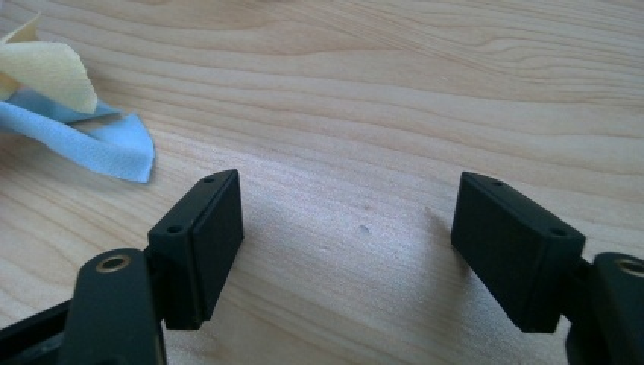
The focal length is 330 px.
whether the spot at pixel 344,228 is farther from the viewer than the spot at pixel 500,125 No
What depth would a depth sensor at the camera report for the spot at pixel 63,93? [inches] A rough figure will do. 4 inches
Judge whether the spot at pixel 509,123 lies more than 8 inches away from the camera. No
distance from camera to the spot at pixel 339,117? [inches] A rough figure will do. 5 inches
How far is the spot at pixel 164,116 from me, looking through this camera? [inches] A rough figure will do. 5 inches
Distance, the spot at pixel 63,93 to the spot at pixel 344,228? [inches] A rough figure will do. 4 inches
